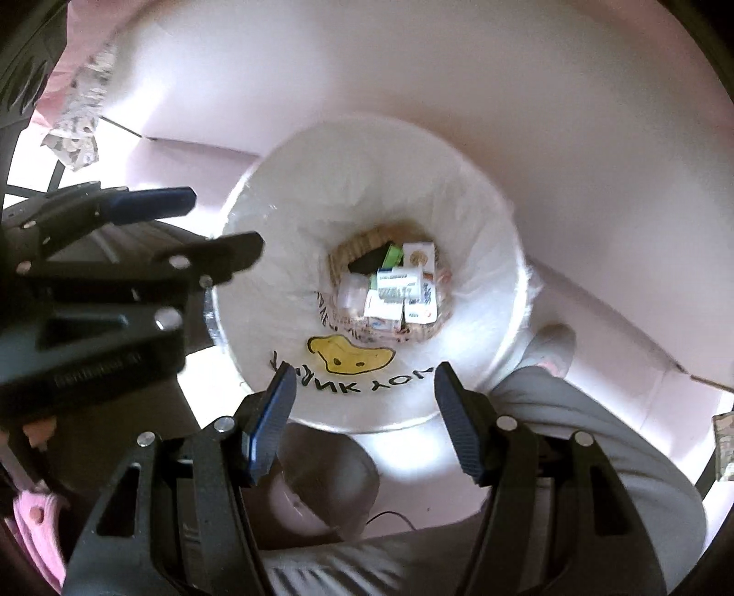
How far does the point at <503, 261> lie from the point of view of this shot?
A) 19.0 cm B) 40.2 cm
A
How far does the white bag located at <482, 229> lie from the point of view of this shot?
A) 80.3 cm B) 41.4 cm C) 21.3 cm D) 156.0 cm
C
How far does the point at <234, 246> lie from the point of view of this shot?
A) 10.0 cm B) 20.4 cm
A
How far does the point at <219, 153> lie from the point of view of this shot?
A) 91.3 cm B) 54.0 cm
B
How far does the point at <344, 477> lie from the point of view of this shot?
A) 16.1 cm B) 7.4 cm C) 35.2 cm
C
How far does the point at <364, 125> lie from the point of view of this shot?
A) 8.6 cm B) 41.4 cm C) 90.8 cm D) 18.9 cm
D
